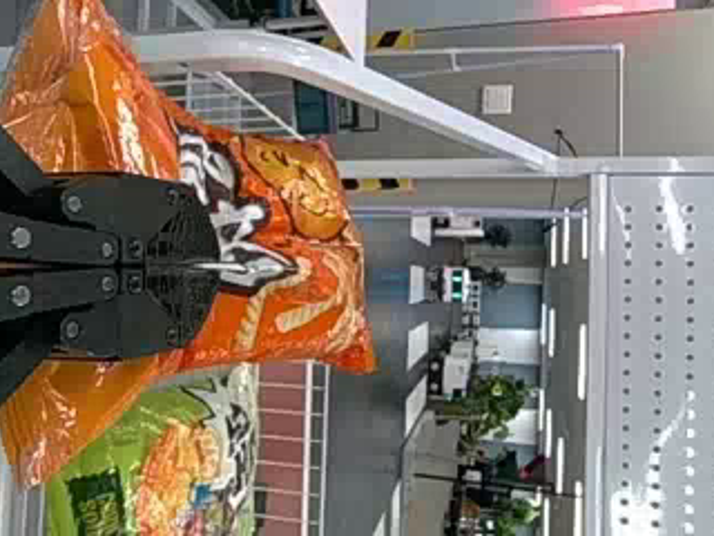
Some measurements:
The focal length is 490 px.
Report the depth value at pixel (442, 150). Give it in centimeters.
The estimated depth of pixel (442, 150) from the camera is 208.5 centimeters.
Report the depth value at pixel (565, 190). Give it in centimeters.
The estimated depth of pixel (565, 190) from the camera is 200.8 centimeters.
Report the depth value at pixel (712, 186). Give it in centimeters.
The estimated depth of pixel (712, 186) from the camera is 39.8 centimeters.
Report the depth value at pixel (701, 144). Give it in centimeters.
The estimated depth of pixel (701, 144) from the camera is 177.6 centimeters.
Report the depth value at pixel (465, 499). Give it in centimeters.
The estimated depth of pixel (465, 499) from the camera is 755.5 centimeters.
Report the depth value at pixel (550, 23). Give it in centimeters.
The estimated depth of pixel (550, 23) from the camera is 198.6 centimeters.
